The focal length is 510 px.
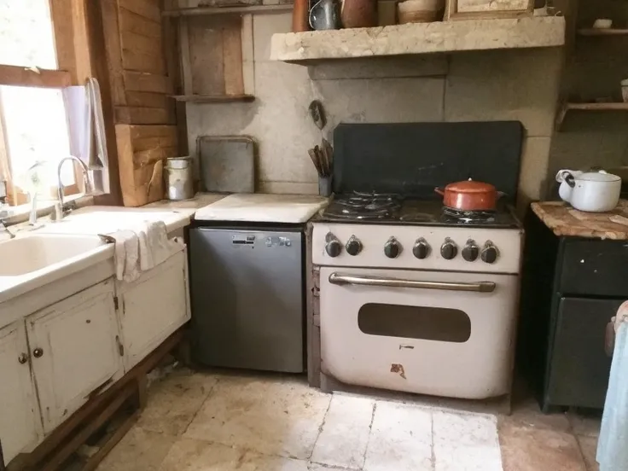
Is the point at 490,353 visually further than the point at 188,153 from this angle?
No

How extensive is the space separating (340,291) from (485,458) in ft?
2.72

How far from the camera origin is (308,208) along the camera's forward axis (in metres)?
2.33

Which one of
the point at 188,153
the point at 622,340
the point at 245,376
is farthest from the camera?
the point at 188,153

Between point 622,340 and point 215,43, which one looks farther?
point 215,43

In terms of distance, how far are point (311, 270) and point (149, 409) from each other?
92cm

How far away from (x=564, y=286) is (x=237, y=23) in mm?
2013

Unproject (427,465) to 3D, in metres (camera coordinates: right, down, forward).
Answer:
(0.41, 0.84, 1.87)

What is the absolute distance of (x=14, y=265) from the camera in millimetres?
1877

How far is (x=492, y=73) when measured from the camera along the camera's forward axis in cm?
242

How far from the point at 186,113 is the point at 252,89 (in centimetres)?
41

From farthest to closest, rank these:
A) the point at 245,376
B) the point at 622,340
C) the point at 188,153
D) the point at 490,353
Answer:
the point at 188,153 → the point at 245,376 → the point at 490,353 → the point at 622,340

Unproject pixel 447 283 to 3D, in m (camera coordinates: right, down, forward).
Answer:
(0.52, 0.19, 2.00)

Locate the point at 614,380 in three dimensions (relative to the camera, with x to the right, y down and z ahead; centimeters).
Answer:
(86, 42, 147)

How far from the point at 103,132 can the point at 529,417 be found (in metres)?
2.23

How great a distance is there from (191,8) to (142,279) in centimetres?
148

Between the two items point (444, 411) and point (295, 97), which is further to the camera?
point (295, 97)

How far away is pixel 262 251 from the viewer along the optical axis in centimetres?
224

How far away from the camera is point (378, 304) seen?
2152 mm

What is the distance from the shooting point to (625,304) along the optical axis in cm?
146

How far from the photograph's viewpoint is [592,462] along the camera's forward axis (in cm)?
188

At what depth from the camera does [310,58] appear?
7.23 ft

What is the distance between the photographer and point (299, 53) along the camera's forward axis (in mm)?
2193
